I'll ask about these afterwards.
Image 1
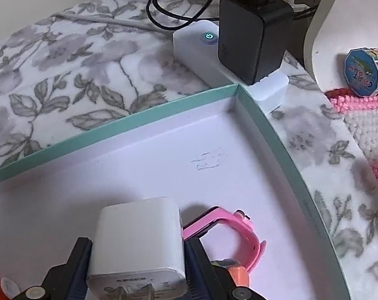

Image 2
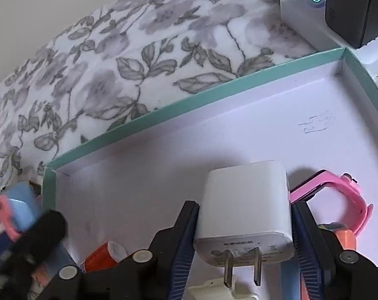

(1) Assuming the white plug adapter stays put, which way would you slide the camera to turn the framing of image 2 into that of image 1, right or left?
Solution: Right
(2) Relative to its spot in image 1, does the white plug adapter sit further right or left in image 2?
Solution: Right
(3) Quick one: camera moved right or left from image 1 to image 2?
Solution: Left
